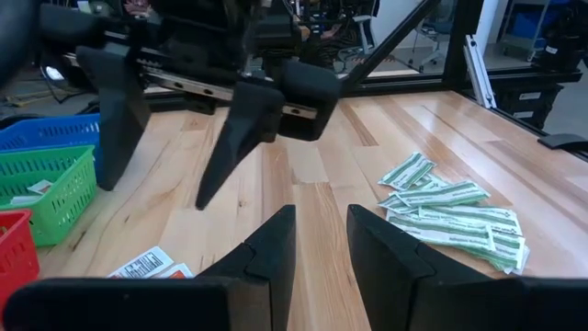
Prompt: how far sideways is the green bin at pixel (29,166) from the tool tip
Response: 31.3 cm to the left

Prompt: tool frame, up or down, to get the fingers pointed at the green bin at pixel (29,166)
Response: down

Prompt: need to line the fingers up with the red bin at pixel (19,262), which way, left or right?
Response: left

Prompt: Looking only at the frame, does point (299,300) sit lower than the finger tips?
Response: yep

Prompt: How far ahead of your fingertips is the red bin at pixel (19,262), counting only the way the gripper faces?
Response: 8.6 cm

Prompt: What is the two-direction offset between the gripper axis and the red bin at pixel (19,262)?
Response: 21.8 cm to the left, 8.7 cm down

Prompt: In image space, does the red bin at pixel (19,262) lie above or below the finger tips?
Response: below

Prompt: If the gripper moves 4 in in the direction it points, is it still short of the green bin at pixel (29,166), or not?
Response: yep

